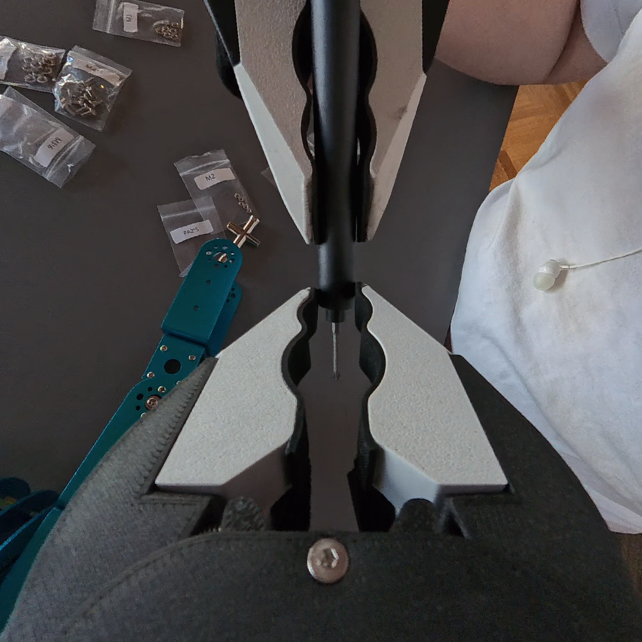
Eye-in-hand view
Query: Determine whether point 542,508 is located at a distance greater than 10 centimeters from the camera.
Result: Nope
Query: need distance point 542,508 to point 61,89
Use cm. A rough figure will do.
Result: 37 centimeters
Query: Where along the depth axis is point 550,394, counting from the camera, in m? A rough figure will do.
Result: 0.21 meters
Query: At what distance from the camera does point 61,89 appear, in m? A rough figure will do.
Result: 0.26 meters
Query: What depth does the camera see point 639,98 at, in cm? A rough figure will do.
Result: 19 centimeters
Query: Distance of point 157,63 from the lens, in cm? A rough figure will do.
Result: 29 centimeters
